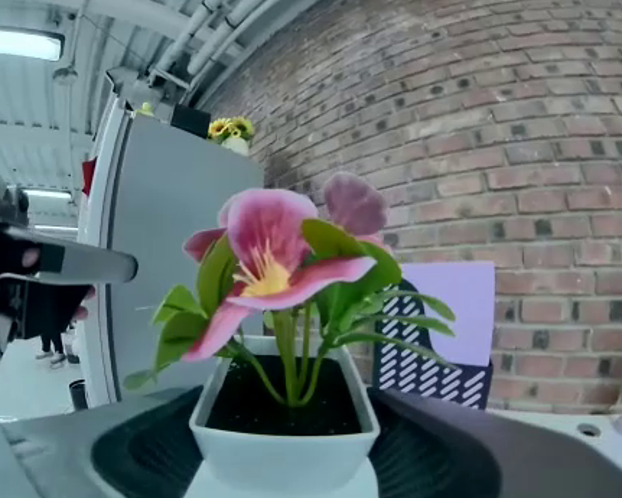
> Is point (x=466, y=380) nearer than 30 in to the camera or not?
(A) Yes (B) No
(A) Yes
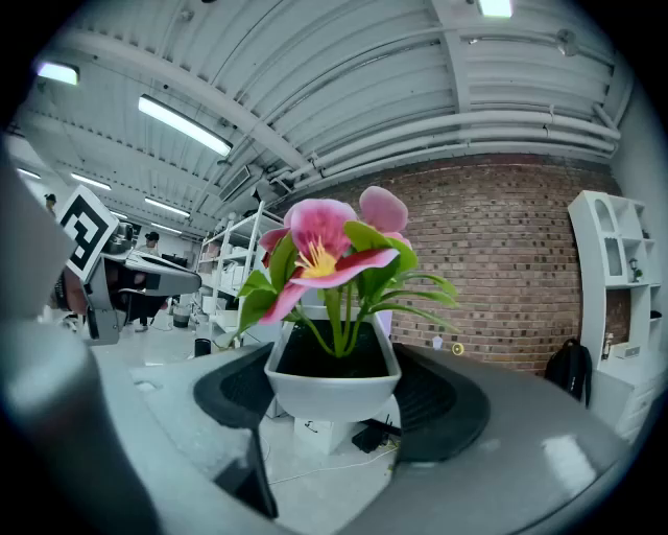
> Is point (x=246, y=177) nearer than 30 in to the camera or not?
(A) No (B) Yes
(A) No
